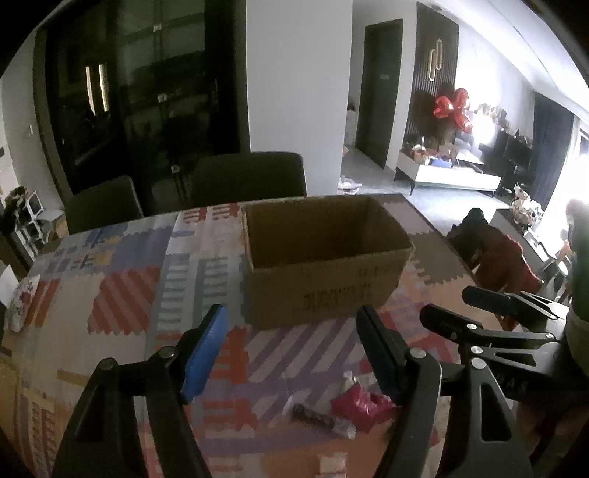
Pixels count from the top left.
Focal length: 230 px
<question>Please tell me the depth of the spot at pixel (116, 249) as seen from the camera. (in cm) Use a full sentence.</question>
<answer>Seen from the camera, the spot at pixel (116, 249) lies at a depth of 49 cm.</answer>
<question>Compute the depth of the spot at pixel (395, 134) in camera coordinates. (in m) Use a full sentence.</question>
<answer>From where the picture was taken, the spot at pixel (395, 134) is about 2.24 m away.</answer>
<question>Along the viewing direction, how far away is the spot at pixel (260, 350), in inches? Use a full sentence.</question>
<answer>The spot at pixel (260, 350) sits 13 in from the camera.</answer>
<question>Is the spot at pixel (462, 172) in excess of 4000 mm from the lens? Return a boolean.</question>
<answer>false</answer>
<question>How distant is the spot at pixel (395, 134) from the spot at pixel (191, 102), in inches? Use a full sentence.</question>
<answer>The Euclidean distance from the spot at pixel (191, 102) to the spot at pixel (395, 134) measures 88 in.</answer>
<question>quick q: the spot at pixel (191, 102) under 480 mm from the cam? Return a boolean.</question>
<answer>false</answer>
